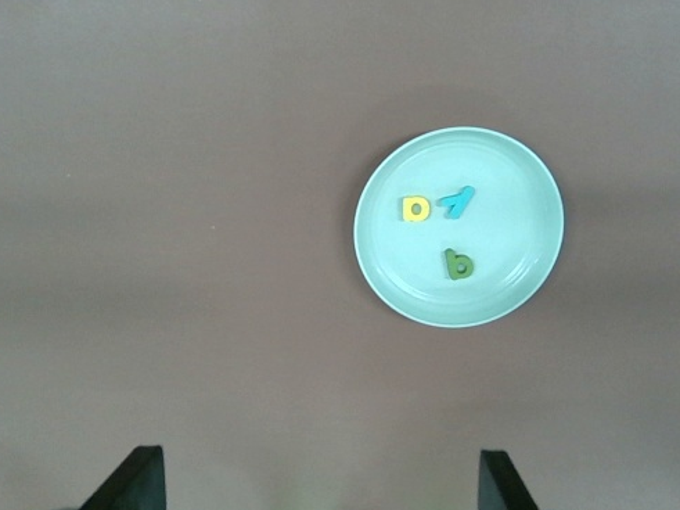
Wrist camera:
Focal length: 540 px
**Find the distance between the point at 382,275 and the camera. I need it in mm. A rough figure will do.**
531 millimetres

**Where along the depth axis is the point at 410,75, counting from the camera (mm)? A rough figure will do.**
482 millimetres

**How far does the point at 90,45 lie from the point of view of this shot (mm)? A rough figure will do.**
492 millimetres

**which one is more distant the point at 358,445 or the point at 502,484**
The point at 358,445

**From this vantage point, how far off is the point at 652,496 (mm)? A rough figure will do.**
614 millimetres

**How much distance separates the camera from the point at 38,355 (mm)? A rough figure will do.**
601 millimetres

